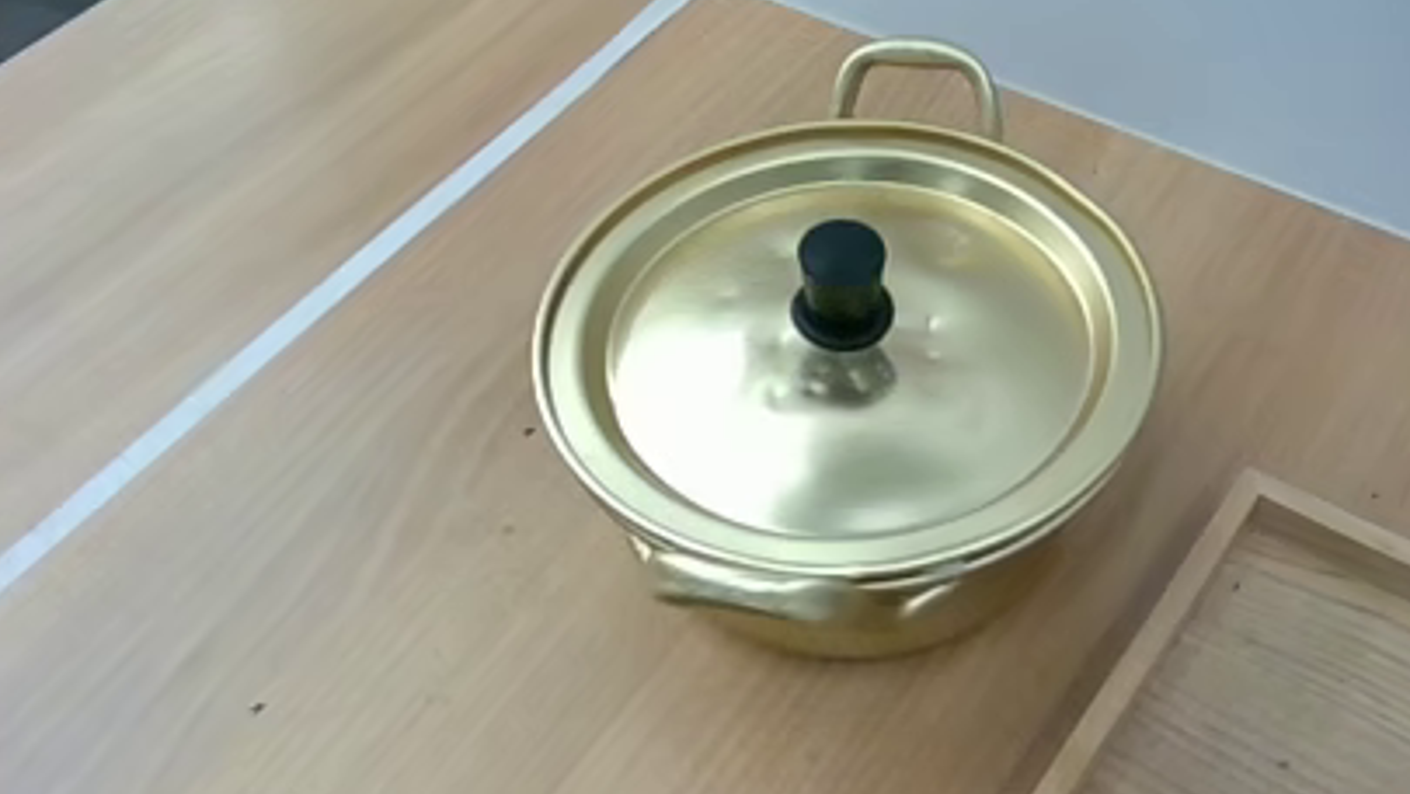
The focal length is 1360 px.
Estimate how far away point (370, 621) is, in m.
0.402
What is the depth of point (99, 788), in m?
0.372
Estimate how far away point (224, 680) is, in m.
0.390
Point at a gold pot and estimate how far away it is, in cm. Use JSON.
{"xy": [847, 356], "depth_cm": 35.7}
